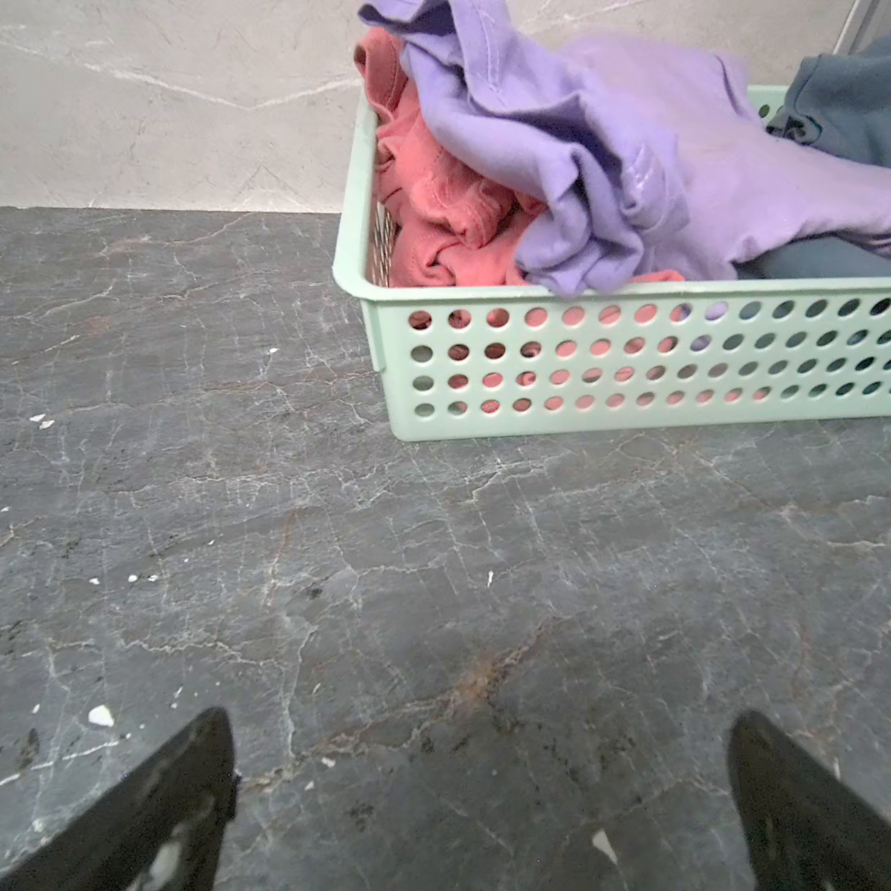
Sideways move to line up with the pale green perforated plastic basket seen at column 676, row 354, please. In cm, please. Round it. Right 8 centimeters.
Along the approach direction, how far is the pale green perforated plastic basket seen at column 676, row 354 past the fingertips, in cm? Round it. 14 centimeters.
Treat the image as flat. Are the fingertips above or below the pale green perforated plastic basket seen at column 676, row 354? Below.
